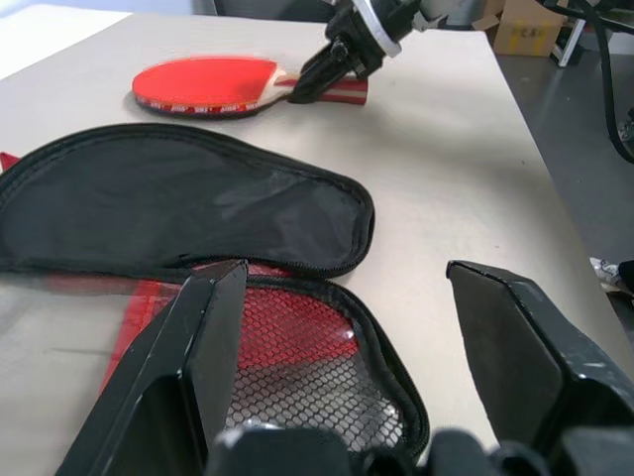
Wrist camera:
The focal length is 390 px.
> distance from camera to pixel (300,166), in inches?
12.0
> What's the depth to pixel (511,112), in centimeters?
41.3
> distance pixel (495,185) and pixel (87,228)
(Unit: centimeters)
30.1
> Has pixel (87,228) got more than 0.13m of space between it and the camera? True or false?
True.
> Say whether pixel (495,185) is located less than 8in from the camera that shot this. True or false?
False.
